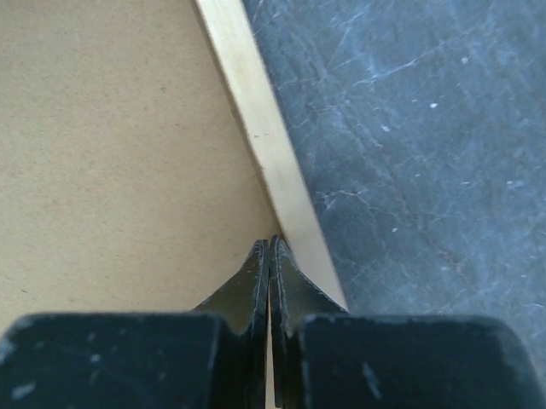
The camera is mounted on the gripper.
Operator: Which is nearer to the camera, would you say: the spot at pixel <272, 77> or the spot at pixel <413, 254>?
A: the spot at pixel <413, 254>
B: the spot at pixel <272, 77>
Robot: B
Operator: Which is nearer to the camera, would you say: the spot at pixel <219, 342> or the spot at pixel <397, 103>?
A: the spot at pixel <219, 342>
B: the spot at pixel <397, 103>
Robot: A
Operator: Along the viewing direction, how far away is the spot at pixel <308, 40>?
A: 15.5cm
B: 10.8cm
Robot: A
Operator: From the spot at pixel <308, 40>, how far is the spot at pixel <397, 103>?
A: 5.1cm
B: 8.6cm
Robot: A
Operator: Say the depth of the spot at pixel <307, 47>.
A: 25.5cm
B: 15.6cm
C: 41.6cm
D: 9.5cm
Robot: B
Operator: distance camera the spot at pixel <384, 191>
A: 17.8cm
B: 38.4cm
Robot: A
